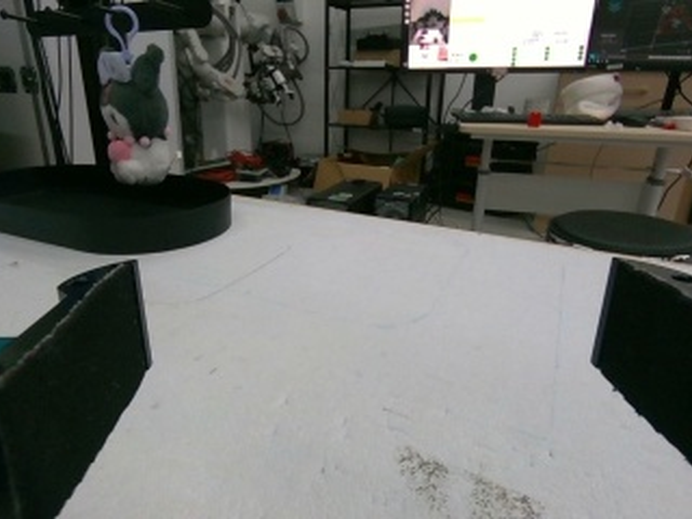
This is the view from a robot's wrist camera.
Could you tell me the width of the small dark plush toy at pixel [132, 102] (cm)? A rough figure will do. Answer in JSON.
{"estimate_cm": 6}
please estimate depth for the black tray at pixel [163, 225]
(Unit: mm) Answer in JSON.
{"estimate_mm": 369}
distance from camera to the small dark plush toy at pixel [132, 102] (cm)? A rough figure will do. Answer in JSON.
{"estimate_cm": 42}
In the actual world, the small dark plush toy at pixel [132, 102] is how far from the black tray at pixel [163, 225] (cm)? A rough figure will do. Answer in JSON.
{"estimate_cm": 13}
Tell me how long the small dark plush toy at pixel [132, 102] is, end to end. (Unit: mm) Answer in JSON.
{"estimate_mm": 99}
